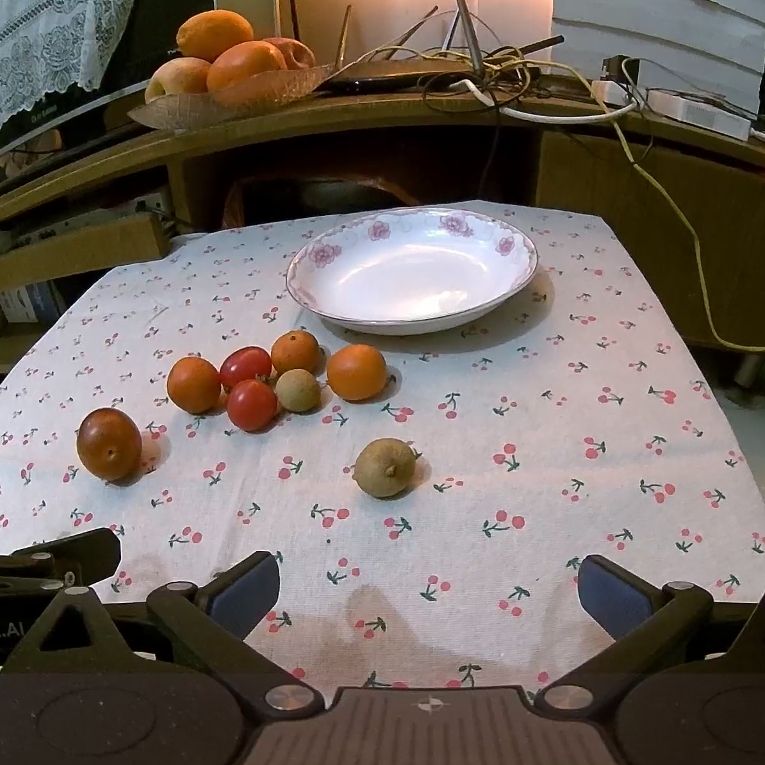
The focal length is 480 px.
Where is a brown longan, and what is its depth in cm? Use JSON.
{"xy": [298, 389], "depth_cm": 25.7}
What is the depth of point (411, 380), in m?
0.278
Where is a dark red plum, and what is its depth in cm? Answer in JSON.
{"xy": [109, 445], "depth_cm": 21.5}
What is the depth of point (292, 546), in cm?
20.6
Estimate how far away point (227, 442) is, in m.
0.254
